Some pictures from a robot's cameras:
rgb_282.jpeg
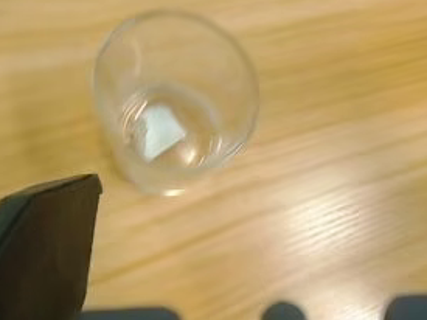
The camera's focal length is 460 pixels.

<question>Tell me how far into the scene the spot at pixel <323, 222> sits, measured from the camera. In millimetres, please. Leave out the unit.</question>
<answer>294</answer>
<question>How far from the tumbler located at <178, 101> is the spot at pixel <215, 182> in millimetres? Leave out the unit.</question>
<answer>55</answer>
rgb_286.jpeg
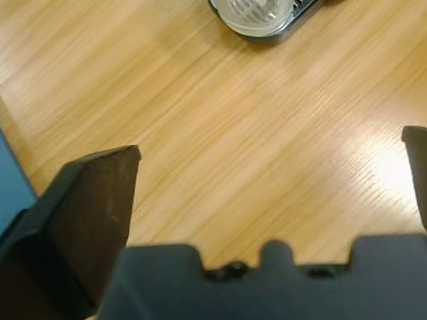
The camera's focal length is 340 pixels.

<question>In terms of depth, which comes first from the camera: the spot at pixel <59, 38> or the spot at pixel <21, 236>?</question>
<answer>spot at pixel <21, 236></answer>
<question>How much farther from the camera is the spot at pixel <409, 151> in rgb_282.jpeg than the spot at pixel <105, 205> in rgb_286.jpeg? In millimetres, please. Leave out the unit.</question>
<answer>209</answer>
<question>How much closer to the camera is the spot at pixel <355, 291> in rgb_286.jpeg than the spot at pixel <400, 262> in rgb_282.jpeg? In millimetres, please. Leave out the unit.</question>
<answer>249</answer>
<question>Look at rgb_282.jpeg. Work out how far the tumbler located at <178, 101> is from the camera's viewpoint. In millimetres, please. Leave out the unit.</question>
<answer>294</answer>
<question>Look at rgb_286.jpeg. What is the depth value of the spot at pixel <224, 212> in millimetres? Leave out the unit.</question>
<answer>289</answer>
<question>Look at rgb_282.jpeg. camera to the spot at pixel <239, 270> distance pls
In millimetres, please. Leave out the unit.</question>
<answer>279</answer>
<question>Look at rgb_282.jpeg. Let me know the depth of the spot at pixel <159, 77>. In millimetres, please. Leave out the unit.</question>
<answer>295</answer>
